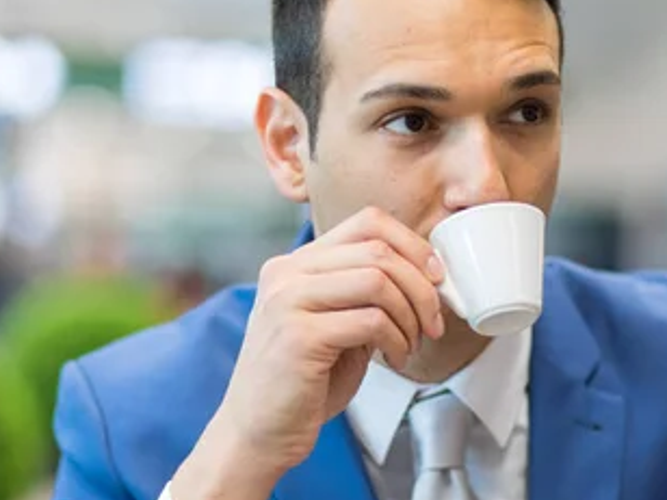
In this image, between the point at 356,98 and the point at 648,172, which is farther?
the point at 648,172

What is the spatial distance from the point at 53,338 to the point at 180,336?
13.7 ft

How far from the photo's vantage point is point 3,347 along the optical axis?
640cm

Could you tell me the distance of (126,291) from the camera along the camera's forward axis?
7131mm

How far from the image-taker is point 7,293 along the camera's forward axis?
15.5m

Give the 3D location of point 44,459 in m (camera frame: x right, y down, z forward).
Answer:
(-0.97, 0.71, 5.04)

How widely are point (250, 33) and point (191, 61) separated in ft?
3.31

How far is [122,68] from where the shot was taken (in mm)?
12498

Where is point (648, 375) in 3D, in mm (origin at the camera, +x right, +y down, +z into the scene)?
(331, 132, 1544)

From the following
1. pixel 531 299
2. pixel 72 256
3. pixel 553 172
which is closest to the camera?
pixel 531 299

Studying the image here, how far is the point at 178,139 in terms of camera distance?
20.5 m

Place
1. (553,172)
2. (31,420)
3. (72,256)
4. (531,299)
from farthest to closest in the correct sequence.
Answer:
1. (72,256)
2. (31,420)
3. (553,172)
4. (531,299)

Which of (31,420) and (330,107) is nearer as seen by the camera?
(330,107)

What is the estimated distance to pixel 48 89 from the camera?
40.5 ft

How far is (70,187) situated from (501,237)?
1977cm

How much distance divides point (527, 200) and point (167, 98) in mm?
11365

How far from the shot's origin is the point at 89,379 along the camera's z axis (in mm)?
1545

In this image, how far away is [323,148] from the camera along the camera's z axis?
54.2 inches

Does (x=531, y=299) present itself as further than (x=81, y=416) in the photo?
No

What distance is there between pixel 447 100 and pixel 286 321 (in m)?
0.24

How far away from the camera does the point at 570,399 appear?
151 centimetres

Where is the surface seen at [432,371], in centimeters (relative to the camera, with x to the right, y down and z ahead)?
(10, 12, 147)

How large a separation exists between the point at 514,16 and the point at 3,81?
36.9ft
